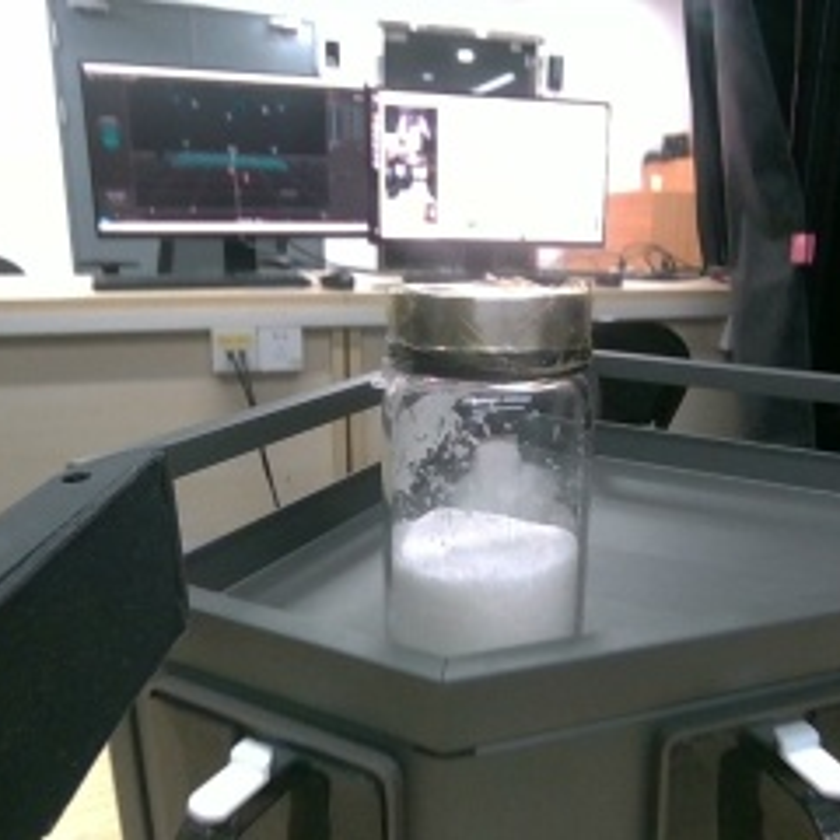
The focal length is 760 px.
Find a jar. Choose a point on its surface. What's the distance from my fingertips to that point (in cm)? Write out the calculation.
Where the fingertips would meet: at (542, 465), depth: about 11.2 cm
Jar: at (484, 414), depth: about 20.3 cm
Ahead = object depth - fingertip depth = 20.3 - 11.2 = 9.1 cm
Right of the fingertips: about -0.7 cm
Down from the fingertips: about -0.8 cm
Straight-line distance = sqrt(ahead^2 + right^2 + down^2) = sqrt(9.1^2 + (-0.7)^2 + (-0.8)^2) = 9.2 cm
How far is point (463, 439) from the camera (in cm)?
20.4
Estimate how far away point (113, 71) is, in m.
1.590
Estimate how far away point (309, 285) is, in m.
1.639
